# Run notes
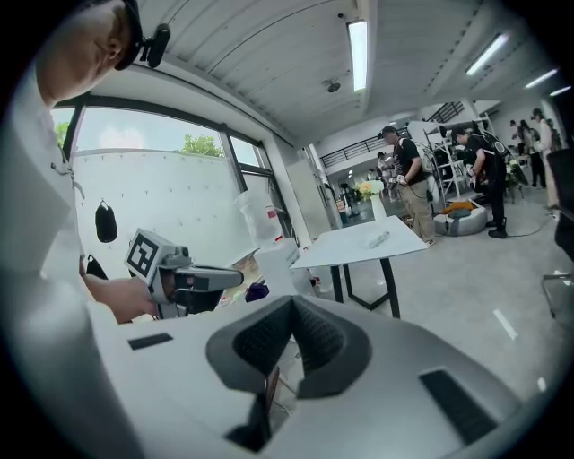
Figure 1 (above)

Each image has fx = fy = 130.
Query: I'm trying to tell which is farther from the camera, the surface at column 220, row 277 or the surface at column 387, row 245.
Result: The surface at column 387, row 245.
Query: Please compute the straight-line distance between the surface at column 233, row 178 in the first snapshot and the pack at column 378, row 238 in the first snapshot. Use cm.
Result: 168.3 centimeters.
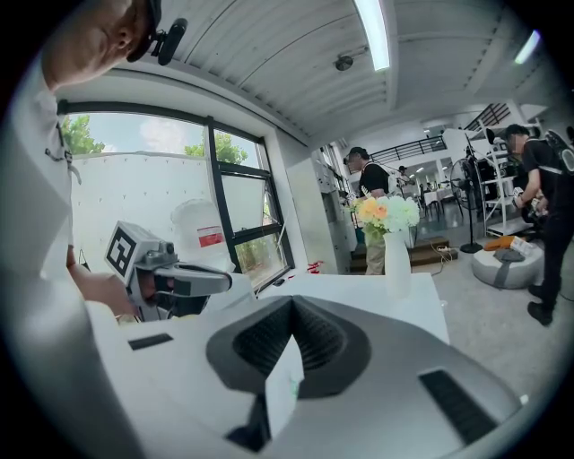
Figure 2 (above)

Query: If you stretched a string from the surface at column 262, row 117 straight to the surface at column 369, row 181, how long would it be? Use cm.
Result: 176.6 centimeters.
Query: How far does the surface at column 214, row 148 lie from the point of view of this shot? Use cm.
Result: 128.2 centimeters.
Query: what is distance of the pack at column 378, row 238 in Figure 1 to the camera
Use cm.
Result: 66.2 centimeters.
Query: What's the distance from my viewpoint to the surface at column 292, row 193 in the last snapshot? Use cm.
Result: 187.9 centimeters.
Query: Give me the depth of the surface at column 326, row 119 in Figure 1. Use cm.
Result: 273.5 centimeters.
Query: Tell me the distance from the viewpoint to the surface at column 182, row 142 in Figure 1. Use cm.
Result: 108.3 centimeters.
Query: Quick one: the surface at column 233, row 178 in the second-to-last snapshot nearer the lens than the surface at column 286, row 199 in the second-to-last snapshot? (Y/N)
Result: Y.
